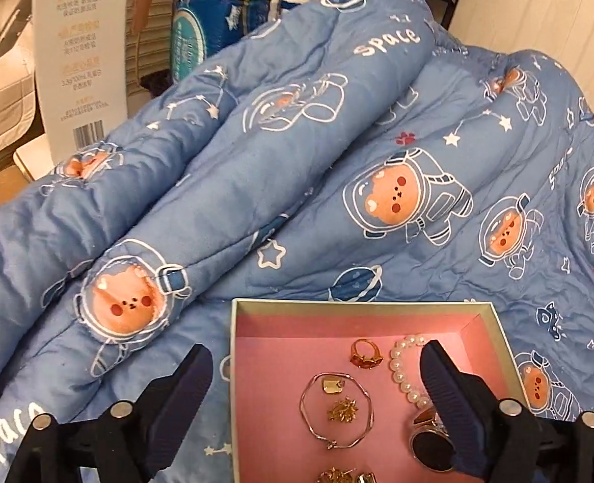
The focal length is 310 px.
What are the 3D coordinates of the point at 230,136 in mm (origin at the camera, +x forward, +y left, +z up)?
(242, 55, 86)

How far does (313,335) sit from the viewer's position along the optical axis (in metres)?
0.217

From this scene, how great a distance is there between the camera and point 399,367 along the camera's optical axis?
210 mm

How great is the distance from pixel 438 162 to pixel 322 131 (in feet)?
0.311

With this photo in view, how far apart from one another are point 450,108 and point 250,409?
0.971ft

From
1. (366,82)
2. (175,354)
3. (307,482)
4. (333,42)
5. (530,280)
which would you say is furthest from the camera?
(530,280)

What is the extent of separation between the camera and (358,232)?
0.757 feet

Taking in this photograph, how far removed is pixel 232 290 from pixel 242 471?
12.8 cm

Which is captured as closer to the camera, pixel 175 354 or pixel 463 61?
pixel 175 354

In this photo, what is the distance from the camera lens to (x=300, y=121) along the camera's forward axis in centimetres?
20.2

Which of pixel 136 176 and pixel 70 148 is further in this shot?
pixel 70 148

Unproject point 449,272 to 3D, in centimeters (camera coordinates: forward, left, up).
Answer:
(27.3, -14.5, -2.8)

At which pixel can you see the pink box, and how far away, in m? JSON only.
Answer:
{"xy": [363, 307], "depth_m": 0.195}

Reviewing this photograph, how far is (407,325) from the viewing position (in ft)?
0.727

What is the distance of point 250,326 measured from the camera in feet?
0.654

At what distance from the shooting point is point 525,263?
0.935 ft

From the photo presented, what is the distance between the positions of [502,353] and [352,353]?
119mm

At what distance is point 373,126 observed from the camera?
28.6 centimetres

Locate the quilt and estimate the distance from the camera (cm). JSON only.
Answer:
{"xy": [495, 147], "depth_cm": 21.7}
